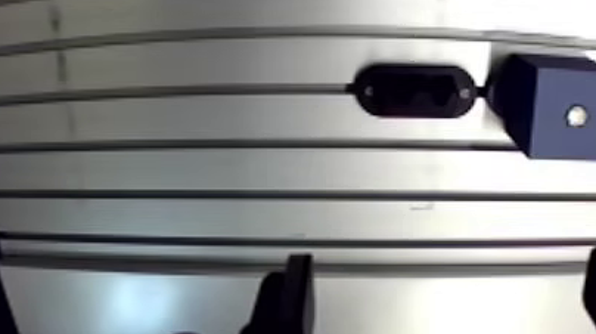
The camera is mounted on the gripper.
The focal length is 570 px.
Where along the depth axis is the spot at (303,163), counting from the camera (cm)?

51.2 centimeters

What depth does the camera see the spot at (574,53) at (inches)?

17.9 inches

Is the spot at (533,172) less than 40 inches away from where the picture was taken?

yes

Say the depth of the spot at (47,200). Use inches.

21.5 inches

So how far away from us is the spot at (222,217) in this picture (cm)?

53.7 centimeters

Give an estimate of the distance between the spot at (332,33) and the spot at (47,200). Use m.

0.331 meters

